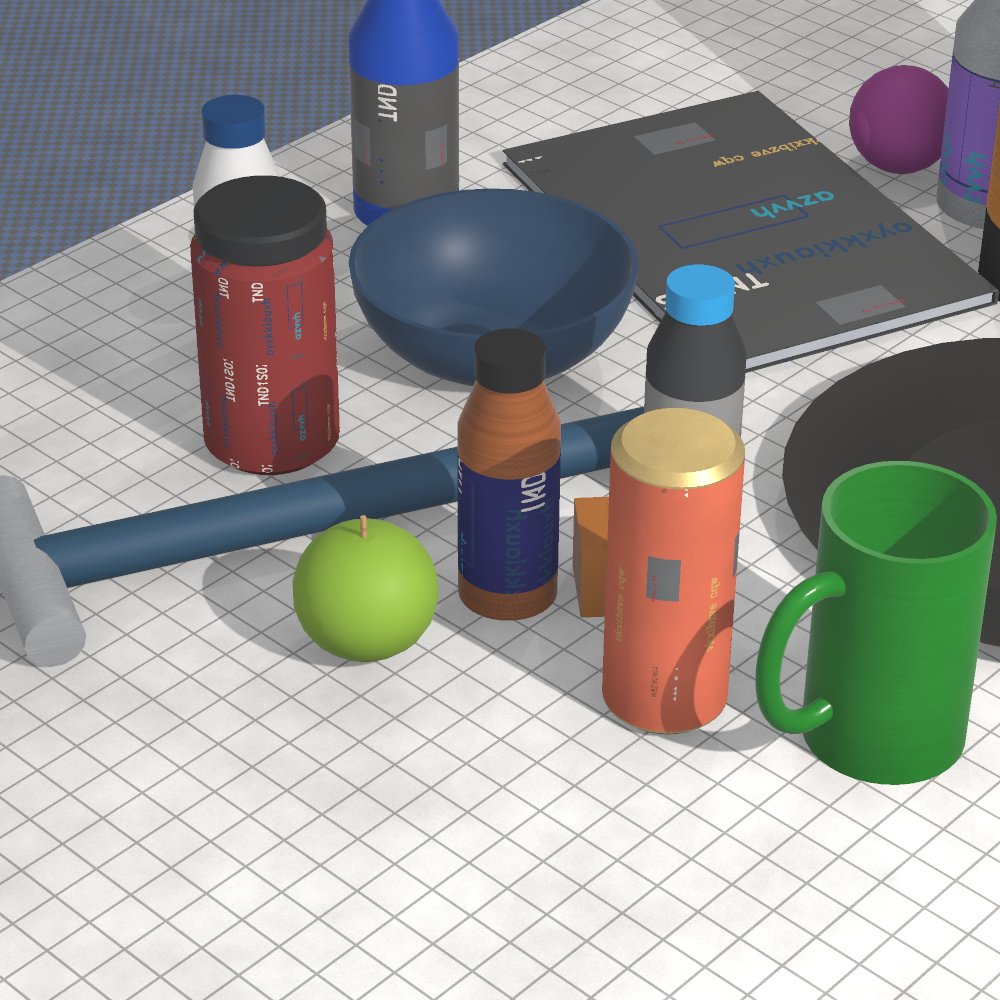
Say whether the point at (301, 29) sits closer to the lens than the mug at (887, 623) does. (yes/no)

no

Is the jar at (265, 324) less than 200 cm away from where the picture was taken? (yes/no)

yes

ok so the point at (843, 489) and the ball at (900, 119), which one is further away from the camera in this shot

ball at (900, 119)

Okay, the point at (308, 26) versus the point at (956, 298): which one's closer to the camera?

point at (956, 298)

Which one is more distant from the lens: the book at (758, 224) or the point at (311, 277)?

book at (758, 224)

